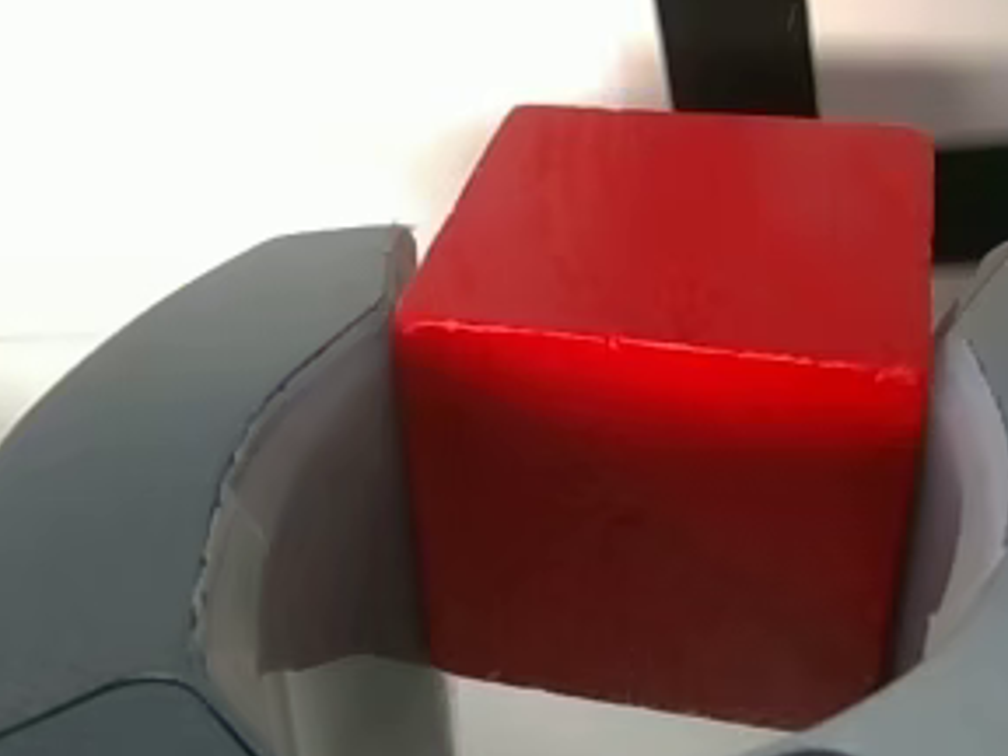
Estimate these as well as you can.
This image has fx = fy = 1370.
A gripper closing on the red cube needs an opening of about 39 mm.
The camera is separated from the red cube by 103 mm.
